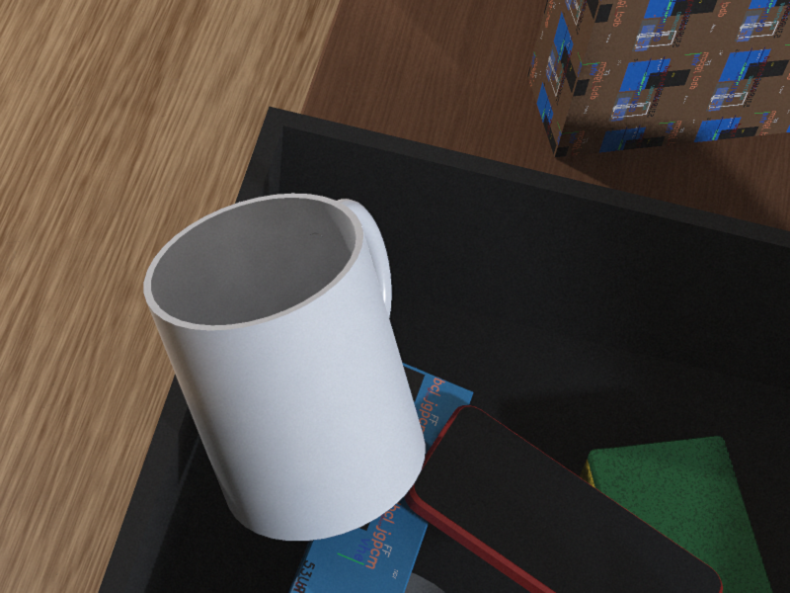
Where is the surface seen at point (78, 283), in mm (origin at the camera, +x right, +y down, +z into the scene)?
(-327, -14, 1664)

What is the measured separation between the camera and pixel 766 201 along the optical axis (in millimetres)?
927

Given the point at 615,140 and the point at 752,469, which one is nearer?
the point at 752,469

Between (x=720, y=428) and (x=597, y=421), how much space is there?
0.065 m

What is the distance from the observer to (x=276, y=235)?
67.9 centimetres

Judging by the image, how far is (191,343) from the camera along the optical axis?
2.009 feet

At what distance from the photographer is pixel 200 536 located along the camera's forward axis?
2.541 feet

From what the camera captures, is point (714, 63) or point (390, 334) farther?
point (714, 63)

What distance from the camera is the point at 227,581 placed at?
76.3cm

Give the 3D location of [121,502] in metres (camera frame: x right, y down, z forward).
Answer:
(-0.260, 0.196, 1.534)

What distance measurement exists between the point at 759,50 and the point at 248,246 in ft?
1.148

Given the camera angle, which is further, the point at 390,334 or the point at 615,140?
the point at 615,140

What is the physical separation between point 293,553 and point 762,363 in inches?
10.40

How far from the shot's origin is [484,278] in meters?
0.833

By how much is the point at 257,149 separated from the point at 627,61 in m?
0.226

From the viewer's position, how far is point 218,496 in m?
0.787

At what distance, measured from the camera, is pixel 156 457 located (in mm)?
665

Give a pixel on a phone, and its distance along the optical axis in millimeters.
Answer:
(543, 517), 704 millimeters
